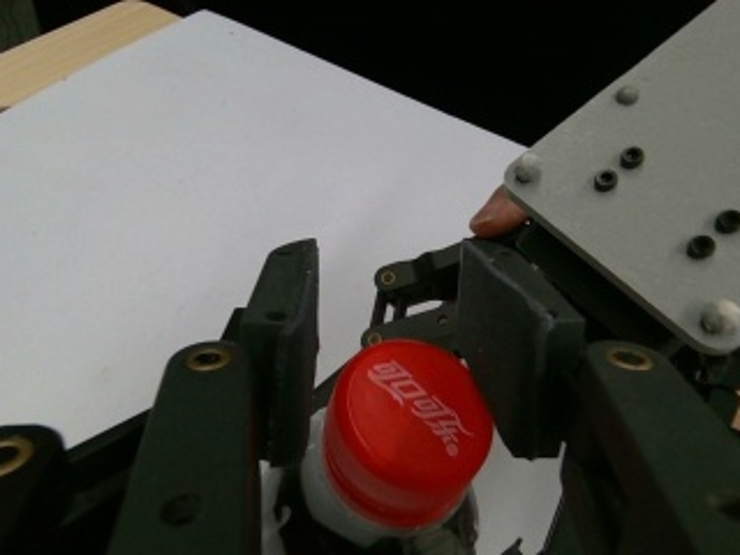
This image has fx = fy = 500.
Next: the point at (158, 188) or the cap at (408, 426), which is closer to the camera? The cap at (408, 426)
Next: the point at (98, 380) or the point at (91, 484), which is closer to the camera? The point at (91, 484)
Next: the point at (70, 336) or the point at (535, 186), which is closer to the camera? The point at (535, 186)
